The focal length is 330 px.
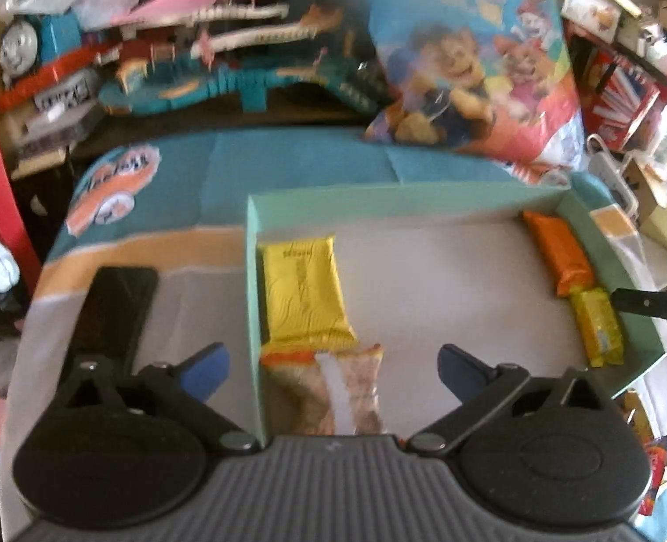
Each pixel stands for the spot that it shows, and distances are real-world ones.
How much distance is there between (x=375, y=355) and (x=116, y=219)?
0.324 metres

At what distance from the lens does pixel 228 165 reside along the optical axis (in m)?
0.378

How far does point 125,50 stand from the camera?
1.312 ft

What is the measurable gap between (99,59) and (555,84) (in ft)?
2.646

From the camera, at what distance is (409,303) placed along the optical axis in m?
0.277

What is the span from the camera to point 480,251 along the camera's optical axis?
0.319m

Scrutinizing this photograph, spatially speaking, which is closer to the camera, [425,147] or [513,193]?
[513,193]

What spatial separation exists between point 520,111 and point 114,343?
560 millimetres

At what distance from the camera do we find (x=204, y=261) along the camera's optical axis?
0.953 ft

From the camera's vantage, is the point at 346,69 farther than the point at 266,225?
Yes

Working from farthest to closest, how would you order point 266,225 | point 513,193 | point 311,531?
point 513,193 → point 266,225 → point 311,531

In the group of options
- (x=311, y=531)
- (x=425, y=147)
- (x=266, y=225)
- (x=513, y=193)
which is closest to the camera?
(x=311, y=531)

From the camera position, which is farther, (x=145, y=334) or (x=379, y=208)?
(x=379, y=208)

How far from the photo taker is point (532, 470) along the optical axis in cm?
4.5

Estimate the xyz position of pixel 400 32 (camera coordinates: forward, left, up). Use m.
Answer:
(0.399, -0.105, 0.369)

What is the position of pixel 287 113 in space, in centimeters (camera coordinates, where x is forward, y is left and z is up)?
(45.0, 7.0, 23.7)

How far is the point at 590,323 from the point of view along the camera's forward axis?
9.86 inches

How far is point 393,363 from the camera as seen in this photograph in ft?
0.804

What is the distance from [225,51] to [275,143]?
23.3cm

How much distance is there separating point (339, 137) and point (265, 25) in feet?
0.968

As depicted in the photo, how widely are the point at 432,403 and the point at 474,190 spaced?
0.211 m

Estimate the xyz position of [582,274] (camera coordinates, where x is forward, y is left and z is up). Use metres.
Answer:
(0.285, -0.276, -0.004)

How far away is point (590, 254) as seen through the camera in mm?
303
